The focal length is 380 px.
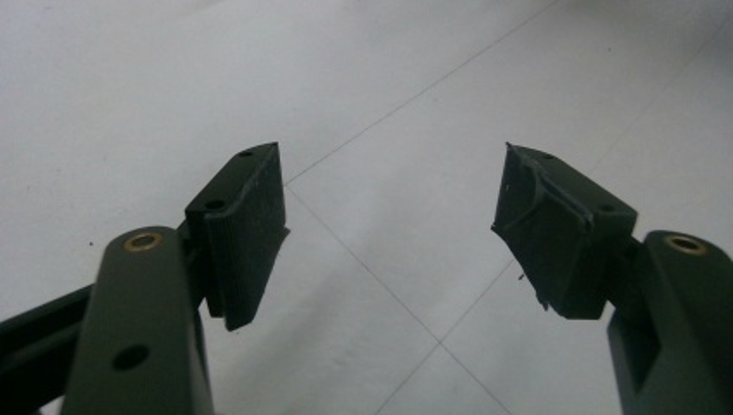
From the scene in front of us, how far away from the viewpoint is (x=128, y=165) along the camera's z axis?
0.169m

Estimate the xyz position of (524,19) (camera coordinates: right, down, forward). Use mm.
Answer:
(104, -124, 246)

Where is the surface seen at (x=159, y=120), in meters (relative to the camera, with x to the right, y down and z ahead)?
(-0.102, -0.043, 0.184)

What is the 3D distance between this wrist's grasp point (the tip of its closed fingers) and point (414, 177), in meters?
0.075

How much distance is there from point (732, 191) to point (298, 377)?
0.228 metres

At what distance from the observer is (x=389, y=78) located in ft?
0.687

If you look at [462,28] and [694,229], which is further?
[462,28]

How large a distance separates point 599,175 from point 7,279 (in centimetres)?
25.9

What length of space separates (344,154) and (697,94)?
0.218 m

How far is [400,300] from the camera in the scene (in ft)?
0.489

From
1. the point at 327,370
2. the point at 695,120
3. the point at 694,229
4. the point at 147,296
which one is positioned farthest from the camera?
the point at 695,120

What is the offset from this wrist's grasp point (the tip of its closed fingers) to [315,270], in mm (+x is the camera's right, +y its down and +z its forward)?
(-25, 30, 45)

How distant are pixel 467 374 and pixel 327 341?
0.173 ft

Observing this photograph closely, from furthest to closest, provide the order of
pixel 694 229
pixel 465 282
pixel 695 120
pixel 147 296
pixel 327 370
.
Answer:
pixel 695 120
pixel 694 229
pixel 465 282
pixel 327 370
pixel 147 296

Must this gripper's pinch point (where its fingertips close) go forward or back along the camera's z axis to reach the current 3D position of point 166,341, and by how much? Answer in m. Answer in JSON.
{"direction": "back", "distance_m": 0.053}

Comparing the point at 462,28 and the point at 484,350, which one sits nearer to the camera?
the point at 484,350

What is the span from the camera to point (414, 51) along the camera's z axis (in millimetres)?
222

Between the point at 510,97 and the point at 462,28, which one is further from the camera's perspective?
the point at 462,28

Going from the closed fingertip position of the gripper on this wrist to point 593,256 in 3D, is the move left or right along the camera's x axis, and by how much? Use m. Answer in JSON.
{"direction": "right", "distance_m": 0.043}

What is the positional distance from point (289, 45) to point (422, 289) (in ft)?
0.516

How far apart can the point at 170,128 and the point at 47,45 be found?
94mm

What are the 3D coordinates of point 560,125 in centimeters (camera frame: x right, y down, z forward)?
(10.4, -4.4, 20.1)

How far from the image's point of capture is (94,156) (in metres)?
0.170

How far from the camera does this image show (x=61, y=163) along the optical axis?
0.547 feet

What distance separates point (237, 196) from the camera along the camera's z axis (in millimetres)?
79

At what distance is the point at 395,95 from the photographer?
20.4cm

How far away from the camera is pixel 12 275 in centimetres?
14.0
